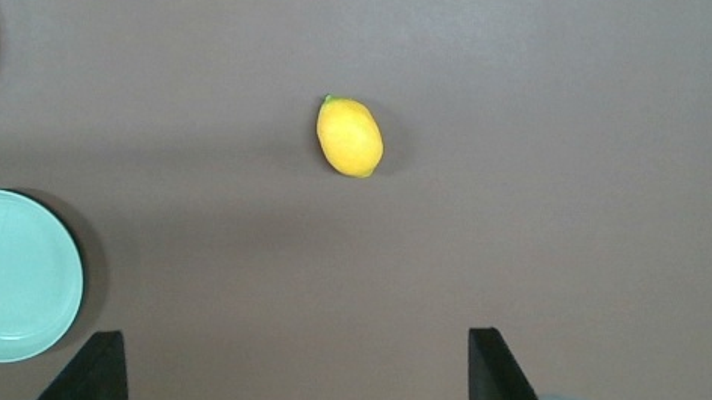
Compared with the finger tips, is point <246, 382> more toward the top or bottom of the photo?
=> bottom
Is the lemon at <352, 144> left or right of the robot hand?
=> right
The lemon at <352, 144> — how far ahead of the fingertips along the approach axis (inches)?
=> 16.3
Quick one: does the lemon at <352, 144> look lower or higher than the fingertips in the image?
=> higher
